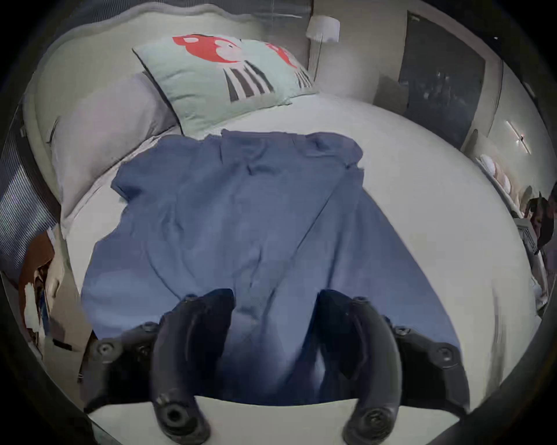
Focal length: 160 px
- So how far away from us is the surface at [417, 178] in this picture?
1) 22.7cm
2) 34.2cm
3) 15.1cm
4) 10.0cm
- 1
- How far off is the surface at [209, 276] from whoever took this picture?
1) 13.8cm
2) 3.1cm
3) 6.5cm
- 1
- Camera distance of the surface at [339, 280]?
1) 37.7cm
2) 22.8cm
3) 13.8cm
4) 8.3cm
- 3
